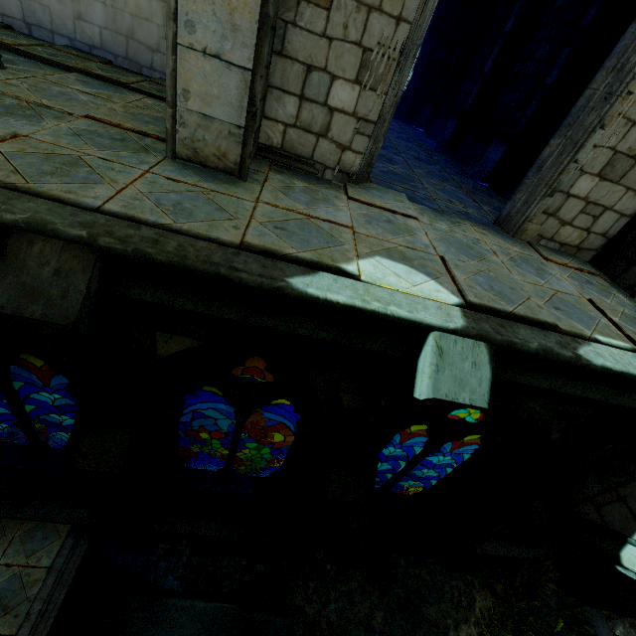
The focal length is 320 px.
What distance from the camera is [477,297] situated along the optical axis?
3115 mm

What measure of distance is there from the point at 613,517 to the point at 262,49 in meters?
7.21

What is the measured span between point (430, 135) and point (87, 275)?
13950 mm

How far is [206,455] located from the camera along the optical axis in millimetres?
6223

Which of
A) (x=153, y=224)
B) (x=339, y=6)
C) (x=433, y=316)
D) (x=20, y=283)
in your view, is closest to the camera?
(x=20, y=283)

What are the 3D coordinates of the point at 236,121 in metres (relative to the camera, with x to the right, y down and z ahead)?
(-0.85, -2.03, 3.29)

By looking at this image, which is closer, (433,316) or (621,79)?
(433,316)

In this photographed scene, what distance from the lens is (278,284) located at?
241 centimetres

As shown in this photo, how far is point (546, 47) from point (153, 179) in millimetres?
10402

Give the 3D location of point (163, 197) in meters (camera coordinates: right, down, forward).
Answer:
(-1.38, -1.08, 2.84)

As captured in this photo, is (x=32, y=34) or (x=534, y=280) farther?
(x=32, y=34)

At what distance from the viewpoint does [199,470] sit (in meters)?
5.99

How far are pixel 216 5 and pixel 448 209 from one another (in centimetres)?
409

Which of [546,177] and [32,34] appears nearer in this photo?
[546,177]

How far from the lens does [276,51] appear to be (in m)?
3.73

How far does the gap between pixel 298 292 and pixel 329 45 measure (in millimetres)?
3245

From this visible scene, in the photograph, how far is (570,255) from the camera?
5.34m

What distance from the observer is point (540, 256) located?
193 inches

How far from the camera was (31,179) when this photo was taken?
96.0 inches

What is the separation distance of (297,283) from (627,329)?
3.94 m

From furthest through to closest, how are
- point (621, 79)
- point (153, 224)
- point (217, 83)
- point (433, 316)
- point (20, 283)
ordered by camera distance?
point (621, 79)
point (217, 83)
point (433, 316)
point (153, 224)
point (20, 283)

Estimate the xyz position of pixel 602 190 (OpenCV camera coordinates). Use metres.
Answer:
(4.26, -1.91, 4.75)

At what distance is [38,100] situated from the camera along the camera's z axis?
3617 mm
